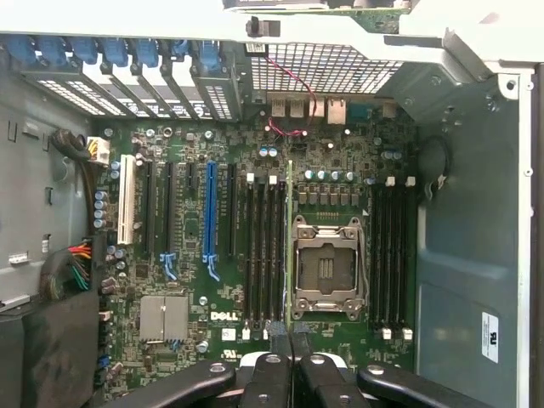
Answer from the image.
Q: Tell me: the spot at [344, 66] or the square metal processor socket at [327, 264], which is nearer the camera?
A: the spot at [344, 66]
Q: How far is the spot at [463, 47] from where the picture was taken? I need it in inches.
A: 7.7 in
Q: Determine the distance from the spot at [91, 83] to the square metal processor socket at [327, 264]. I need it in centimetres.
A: 25.5 cm
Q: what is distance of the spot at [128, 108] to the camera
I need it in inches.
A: 11.9 in
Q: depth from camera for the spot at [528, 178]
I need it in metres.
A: 0.190 m
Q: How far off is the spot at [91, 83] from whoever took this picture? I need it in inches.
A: 9.7 in
